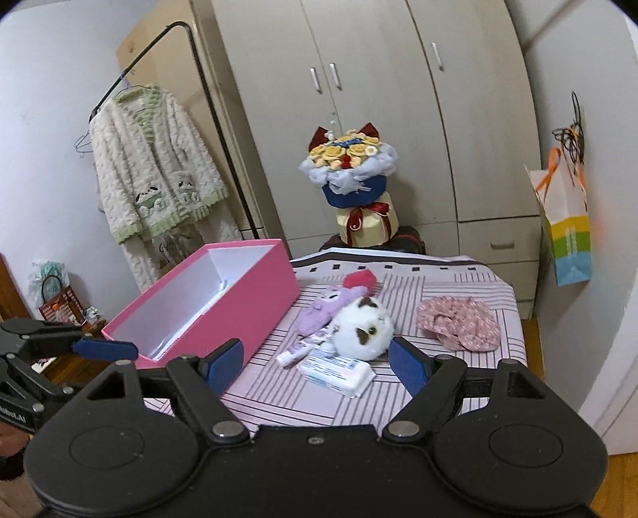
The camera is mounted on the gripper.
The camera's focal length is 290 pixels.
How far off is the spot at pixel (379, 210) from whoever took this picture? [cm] The depth is 86.4 centimeters.
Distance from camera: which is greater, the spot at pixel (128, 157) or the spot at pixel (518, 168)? The spot at pixel (128, 157), I'd say.
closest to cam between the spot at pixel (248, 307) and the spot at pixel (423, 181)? The spot at pixel (248, 307), I think.
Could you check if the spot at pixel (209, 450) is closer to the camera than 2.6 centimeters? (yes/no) no
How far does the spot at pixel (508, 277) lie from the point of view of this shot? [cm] It's roughly 102.4 centimeters from the lens.
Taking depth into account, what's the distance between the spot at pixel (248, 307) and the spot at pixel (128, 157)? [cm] approx 96.7 centimeters
